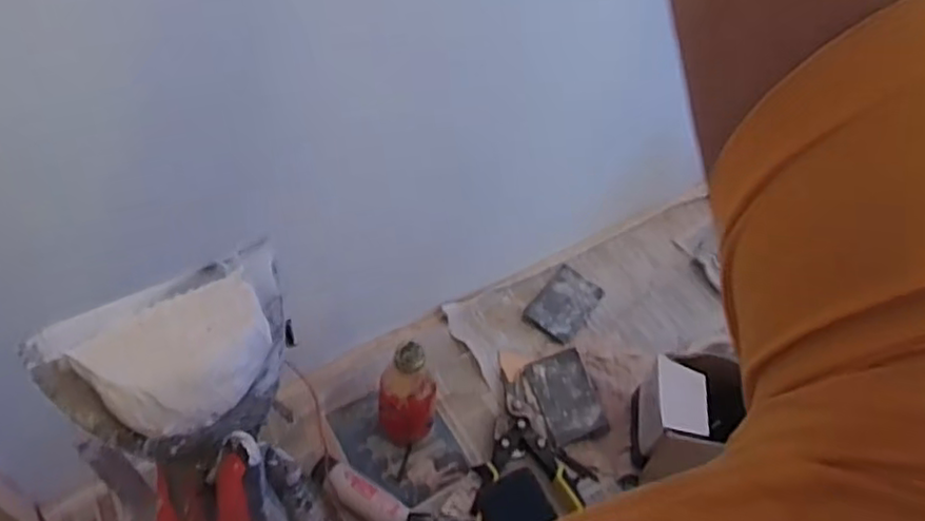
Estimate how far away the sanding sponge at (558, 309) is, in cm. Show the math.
Endpoints: (583, 276), (543, 333)
Real size ~ 9.4 cm
Size in pixels = sqrt((583 - 543)**2 + (333 - 276)**2) = 70 px
Focal length ~ 700 px
Depth = focal length * real size / size in pixels = 700 * 9.4 / 70 = 94.0 cm
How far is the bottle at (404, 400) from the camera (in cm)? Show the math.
Endpoints: (409, 340), (409, 446)
Real size ~ 11.3 cm
Size in pixels = 446 - 340 = 106 px
Depth = focal length * real size / size in pixels = 700 * 11.3 / 106 = 74.6 cm
